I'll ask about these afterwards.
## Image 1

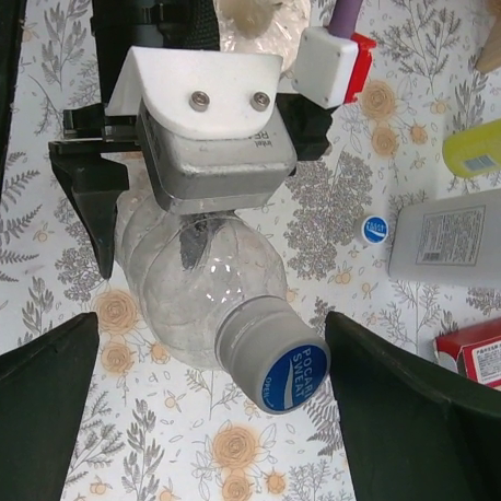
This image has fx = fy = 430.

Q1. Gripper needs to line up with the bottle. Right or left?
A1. right

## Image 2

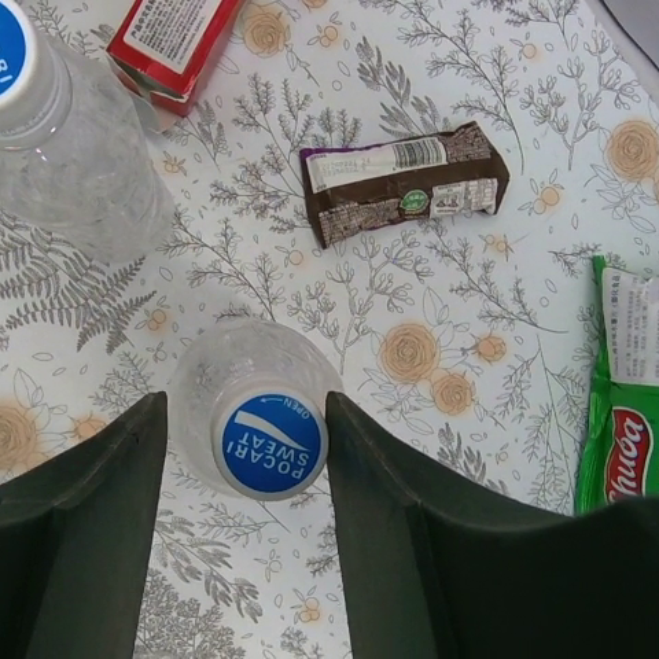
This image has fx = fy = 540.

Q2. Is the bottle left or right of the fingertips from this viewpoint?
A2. left

